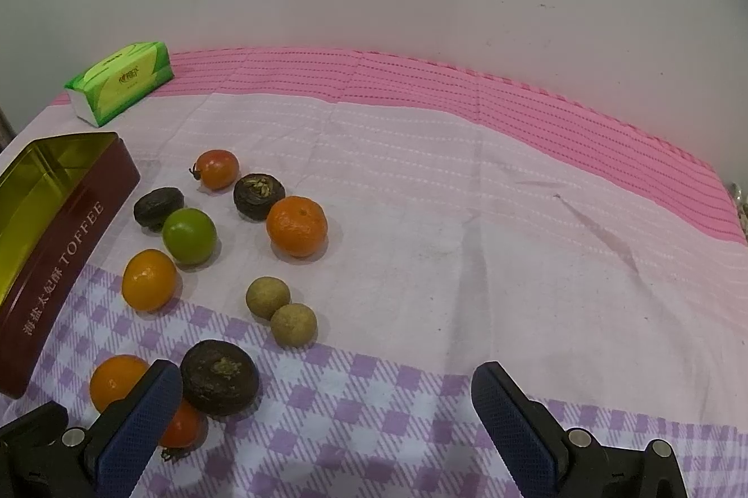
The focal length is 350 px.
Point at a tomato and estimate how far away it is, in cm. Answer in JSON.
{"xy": [217, 167], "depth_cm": 25.7}
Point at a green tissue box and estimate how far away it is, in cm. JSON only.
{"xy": [114, 83], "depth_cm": 34.1}
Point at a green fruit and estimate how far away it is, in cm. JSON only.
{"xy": [188, 230], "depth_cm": 21.2}
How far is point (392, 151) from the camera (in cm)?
29.1
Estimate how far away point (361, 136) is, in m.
0.304
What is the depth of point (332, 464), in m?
0.158
